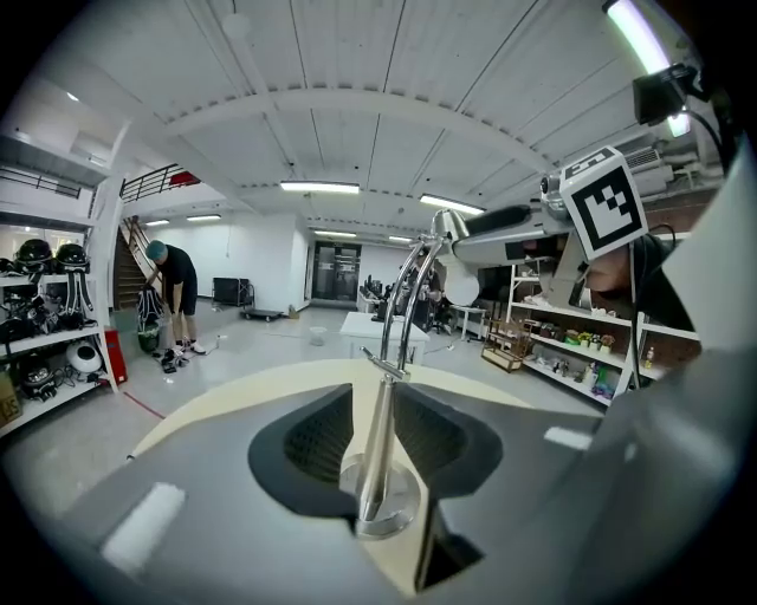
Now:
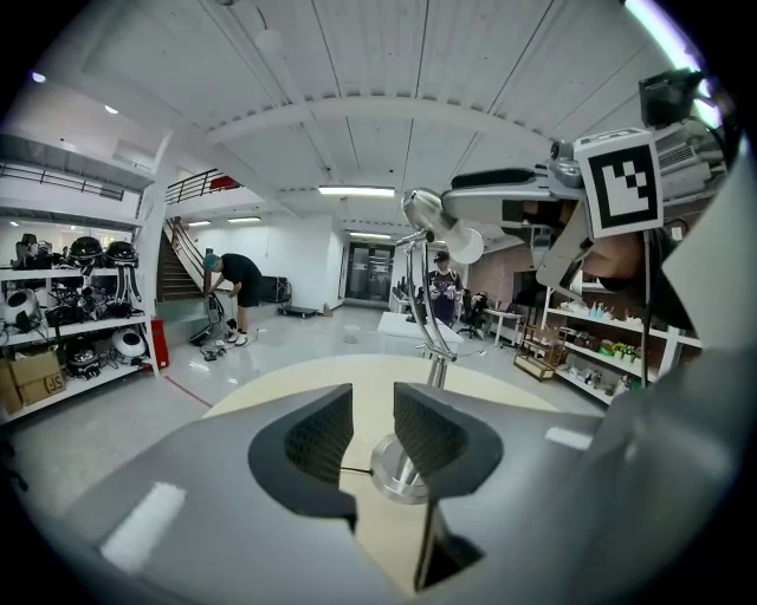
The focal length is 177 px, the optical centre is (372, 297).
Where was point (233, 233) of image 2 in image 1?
[193, 232]
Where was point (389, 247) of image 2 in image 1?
[356, 246]
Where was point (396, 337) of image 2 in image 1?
[361, 338]
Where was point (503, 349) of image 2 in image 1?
[470, 342]
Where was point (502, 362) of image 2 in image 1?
[469, 355]
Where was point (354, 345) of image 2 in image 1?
[321, 348]
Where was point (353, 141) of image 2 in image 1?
[317, 135]
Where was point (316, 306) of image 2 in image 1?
[281, 308]
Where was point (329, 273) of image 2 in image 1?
[294, 273]
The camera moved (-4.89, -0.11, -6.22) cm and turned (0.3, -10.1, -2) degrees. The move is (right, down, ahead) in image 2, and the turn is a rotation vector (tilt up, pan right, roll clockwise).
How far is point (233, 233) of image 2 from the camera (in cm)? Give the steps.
In image 1: (193, 232)
Lens distortion: too large to triangulate
Depth ≈ 437.4 cm
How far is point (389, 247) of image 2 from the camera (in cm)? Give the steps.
In image 1: (356, 246)
Lens distortion: small
With the camera's turn undone = (356, 246) rotated by (-0.3, 10.1, 2) degrees = (389, 247)
Disparity in x = 389 − 389 = 0 px, too small to triangulate
Depth ≈ 525.9 cm
